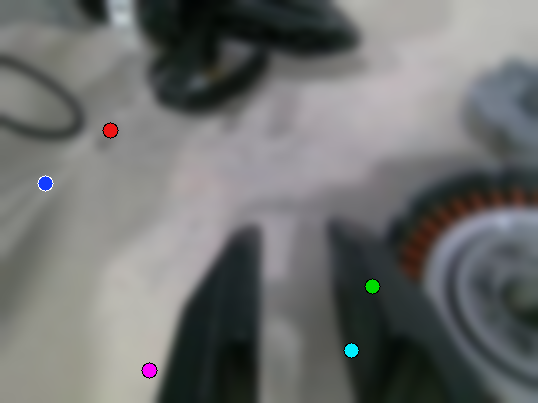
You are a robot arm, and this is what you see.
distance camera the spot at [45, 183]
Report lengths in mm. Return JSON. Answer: {"result_mm": 243}
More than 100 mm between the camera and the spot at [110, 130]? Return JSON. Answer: {"result": true}
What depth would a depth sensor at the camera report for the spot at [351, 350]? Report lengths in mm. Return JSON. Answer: {"result_mm": 73}
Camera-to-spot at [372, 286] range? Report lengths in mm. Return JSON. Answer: {"result_mm": 62}
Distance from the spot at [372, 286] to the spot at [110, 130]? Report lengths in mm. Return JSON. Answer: {"result_mm": 240}
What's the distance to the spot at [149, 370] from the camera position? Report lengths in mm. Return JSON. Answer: {"result_mm": 141}
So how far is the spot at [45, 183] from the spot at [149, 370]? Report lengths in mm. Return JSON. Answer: {"result_mm": 175}
